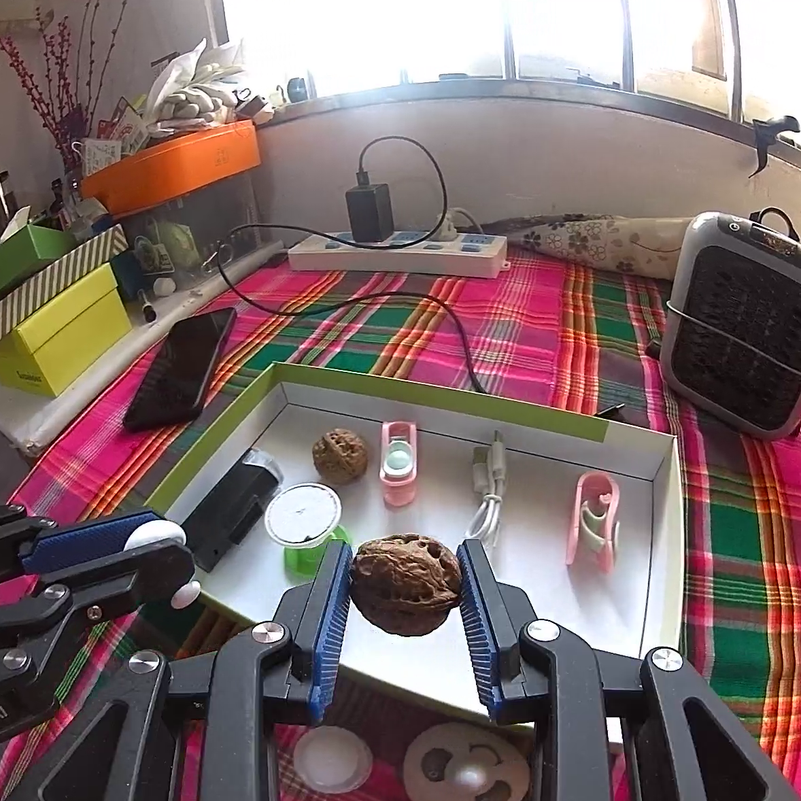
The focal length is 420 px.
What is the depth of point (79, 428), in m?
0.302
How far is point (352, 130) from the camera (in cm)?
44.2
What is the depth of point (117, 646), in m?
0.164
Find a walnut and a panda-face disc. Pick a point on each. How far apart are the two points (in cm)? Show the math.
Walnut: pixel (339, 455), depth ≈ 21.0 cm
Panda-face disc: pixel (466, 773), depth ≈ 10.3 cm
Difference across the image ≈ 11.3 cm
Depth difference = 21.0 − 10.3 = 10.7 cm
Straight-line distance = √(difference across the image² + depth difference²) = √(11.3² + 10.7²) = 15.6 cm
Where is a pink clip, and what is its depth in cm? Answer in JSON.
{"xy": [398, 462], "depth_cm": 20.2}
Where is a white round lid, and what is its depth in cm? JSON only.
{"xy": [332, 759], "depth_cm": 11.6}
